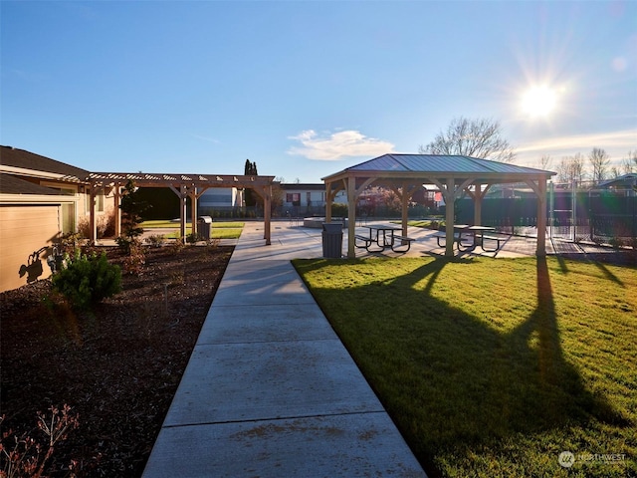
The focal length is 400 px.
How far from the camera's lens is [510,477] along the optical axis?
268 cm

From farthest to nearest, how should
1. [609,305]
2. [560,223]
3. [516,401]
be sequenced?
[560,223], [609,305], [516,401]

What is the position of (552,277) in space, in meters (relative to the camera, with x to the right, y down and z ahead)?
(5.85, 0.96, 9.92)

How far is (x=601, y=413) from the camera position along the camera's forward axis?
3514 mm

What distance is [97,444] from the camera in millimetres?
3045

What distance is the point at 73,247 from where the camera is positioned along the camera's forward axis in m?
10.4

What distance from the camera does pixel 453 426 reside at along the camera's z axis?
3.27 metres

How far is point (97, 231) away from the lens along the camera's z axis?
1953 cm

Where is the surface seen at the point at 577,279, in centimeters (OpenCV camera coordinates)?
(629, 98, 965)

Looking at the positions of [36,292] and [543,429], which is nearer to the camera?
[543,429]

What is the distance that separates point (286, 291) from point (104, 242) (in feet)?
43.6

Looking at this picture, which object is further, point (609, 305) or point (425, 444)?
point (609, 305)

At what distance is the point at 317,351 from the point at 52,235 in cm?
836

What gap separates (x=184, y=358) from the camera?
472 cm

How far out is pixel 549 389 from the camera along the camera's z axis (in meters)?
3.95

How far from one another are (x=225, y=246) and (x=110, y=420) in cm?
1353

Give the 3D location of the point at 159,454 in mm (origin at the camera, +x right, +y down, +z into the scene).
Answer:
(-1145, 1554, 2867)

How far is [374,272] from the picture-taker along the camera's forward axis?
10711mm

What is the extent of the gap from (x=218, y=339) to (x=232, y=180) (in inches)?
535

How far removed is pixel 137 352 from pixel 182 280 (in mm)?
4387

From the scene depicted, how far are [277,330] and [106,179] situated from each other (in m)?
14.3

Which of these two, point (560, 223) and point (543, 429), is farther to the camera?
point (560, 223)

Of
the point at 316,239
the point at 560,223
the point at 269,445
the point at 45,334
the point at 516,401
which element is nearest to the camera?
the point at 269,445
